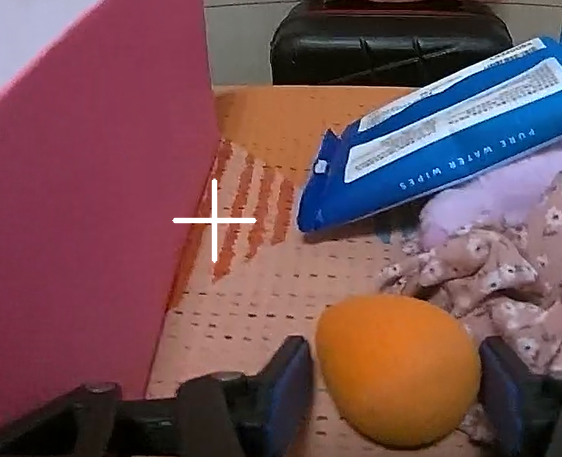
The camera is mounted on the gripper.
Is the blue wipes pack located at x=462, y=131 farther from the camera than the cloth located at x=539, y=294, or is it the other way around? The blue wipes pack.
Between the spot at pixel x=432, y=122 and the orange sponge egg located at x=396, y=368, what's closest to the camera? The orange sponge egg located at x=396, y=368.
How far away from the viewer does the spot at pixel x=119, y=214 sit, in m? About 0.162 m.
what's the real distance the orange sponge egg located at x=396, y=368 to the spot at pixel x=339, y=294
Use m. About 0.071 m.
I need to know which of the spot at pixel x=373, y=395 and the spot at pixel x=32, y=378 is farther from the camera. The spot at pixel x=373, y=395.
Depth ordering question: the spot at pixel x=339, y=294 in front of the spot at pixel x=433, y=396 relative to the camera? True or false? False.
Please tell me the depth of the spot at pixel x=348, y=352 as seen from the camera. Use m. About 0.147 m.
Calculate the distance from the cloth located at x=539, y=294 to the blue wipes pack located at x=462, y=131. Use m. About 0.067 m.
